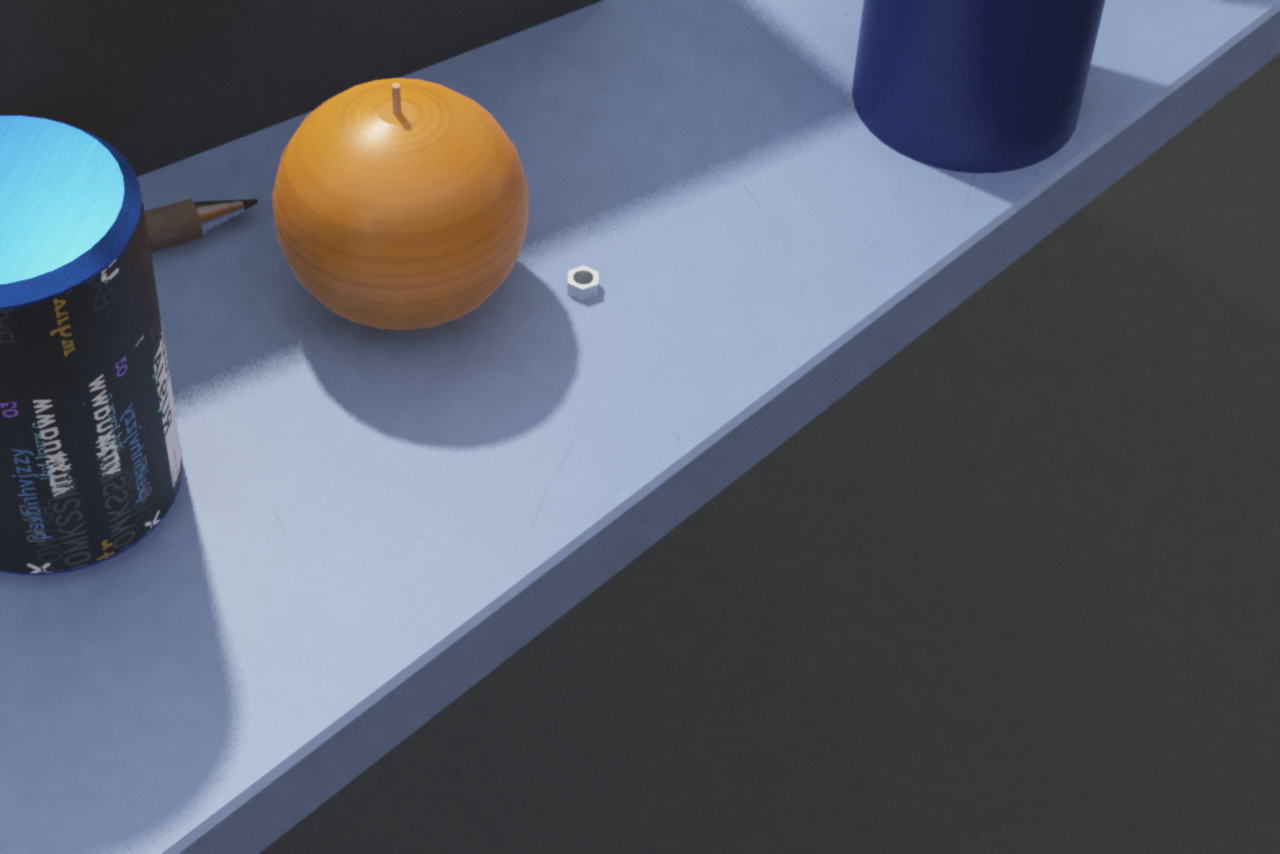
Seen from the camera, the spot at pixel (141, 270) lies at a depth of 59.5 centimeters.
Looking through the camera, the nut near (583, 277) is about 73.1 centimeters away.
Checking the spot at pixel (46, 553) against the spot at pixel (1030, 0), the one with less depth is the spot at pixel (46, 553).
